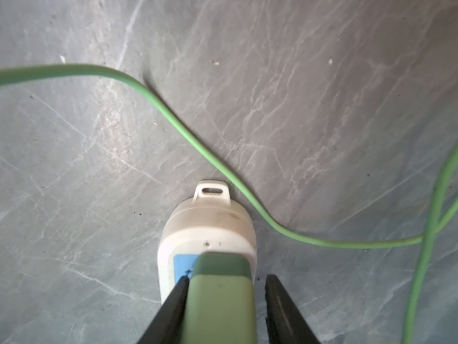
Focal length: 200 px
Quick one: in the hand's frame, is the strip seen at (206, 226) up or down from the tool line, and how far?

25 mm up

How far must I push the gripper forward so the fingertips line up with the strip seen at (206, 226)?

Approx. 10 mm

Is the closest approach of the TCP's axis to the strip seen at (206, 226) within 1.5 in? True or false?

True

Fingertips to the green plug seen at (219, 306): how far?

Approx. 23 mm

